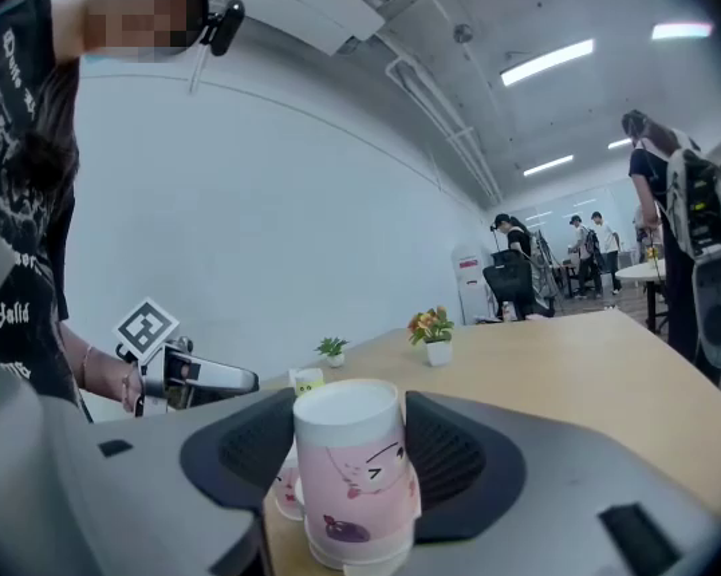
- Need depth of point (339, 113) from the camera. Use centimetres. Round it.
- Its depth is about 129 centimetres.
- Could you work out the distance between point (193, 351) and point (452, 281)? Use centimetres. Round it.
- roughly 219 centimetres
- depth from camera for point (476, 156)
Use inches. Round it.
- 110 inches from the camera.
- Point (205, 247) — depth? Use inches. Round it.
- Around 23 inches.
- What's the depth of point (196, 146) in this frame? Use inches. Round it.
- That's 22 inches.
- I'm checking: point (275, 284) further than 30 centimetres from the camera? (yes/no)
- yes
